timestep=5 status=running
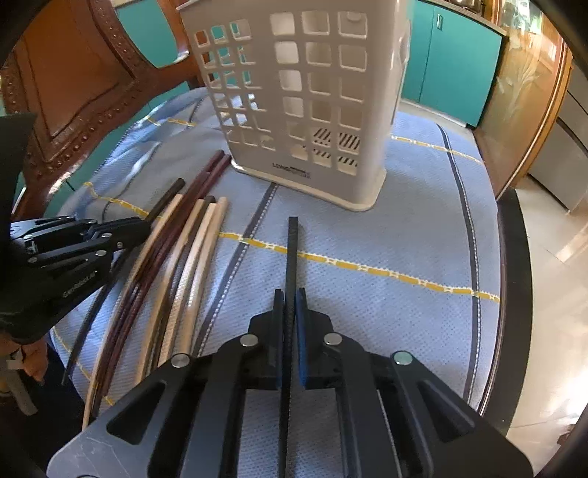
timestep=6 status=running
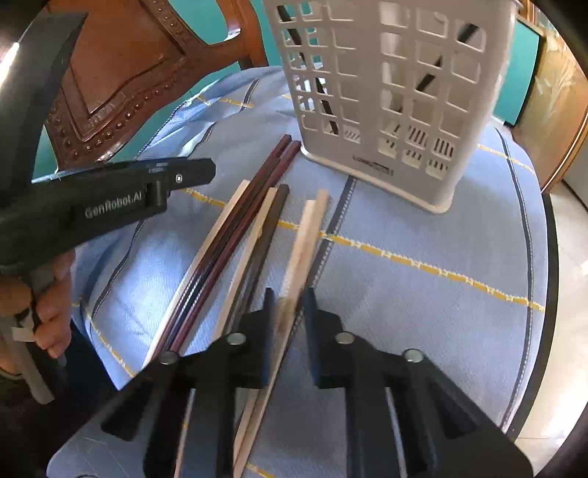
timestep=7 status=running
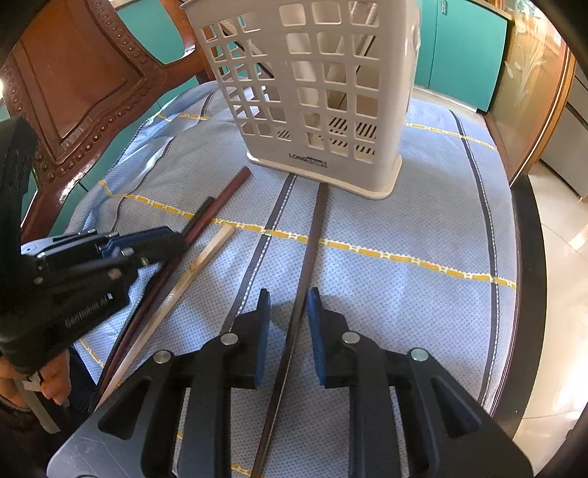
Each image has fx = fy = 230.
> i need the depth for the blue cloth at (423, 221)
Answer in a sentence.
The distance between the lens and the blue cloth at (423, 221) is 139mm.
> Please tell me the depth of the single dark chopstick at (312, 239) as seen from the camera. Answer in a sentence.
The single dark chopstick at (312, 239) is at a depth of 147mm.
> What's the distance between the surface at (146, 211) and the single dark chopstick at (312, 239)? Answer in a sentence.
The distance of the surface at (146, 211) from the single dark chopstick at (312, 239) is about 156mm.
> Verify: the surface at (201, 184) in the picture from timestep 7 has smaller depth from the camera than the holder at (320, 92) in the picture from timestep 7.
No.
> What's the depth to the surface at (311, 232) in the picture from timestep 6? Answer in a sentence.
The surface at (311, 232) in the picture from timestep 6 is at a depth of 149mm.
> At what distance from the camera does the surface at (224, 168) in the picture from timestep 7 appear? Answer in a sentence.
The range from the camera to the surface at (224, 168) in the picture from timestep 7 is 196mm.
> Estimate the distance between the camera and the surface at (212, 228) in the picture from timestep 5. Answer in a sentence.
The surface at (212, 228) in the picture from timestep 5 lies at roughly 157mm from the camera.
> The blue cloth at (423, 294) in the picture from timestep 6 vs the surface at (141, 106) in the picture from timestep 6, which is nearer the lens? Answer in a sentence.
In the depth comparison of the blue cloth at (423, 294) in the picture from timestep 6 and the surface at (141, 106) in the picture from timestep 6, the closer one is the blue cloth at (423, 294) in the picture from timestep 6.
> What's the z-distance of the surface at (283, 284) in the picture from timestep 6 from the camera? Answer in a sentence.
The distance between the lens and the surface at (283, 284) in the picture from timestep 6 is 134mm.
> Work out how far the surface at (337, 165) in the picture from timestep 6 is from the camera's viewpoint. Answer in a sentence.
The image puts the surface at (337, 165) in the picture from timestep 6 at a depth of 171mm.
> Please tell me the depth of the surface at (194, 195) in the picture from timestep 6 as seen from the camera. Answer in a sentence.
The surface at (194, 195) in the picture from timestep 6 sits 179mm from the camera.
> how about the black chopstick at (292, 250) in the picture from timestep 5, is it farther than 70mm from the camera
Yes.
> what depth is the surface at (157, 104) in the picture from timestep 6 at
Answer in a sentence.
From where the picture was taken, the surface at (157, 104) in the picture from timestep 6 is about 174mm away.
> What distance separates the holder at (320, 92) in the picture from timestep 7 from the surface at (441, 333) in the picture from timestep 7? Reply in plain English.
Straight-line distance, the holder at (320, 92) in the picture from timestep 7 to the surface at (441, 333) in the picture from timestep 7: 152mm.
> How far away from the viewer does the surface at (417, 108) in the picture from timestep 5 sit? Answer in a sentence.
The surface at (417, 108) in the picture from timestep 5 lies at roughly 1091mm from the camera.
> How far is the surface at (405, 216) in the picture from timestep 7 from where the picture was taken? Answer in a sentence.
The distance between the camera and the surface at (405, 216) in the picture from timestep 7 comes out to 143mm.
